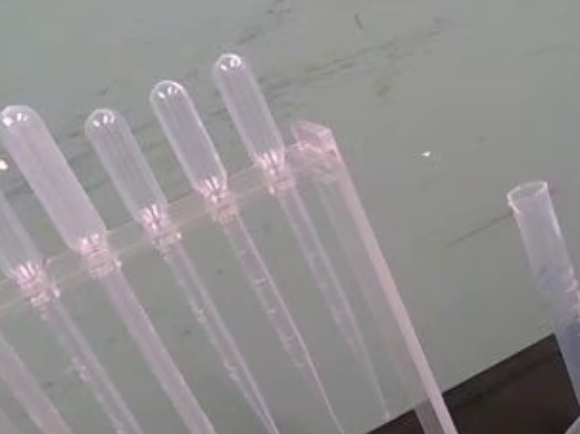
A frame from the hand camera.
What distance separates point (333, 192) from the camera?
about 28.4 cm
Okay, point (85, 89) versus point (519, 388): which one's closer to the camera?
point (519, 388)
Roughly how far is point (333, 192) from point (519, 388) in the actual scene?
about 17.0 cm
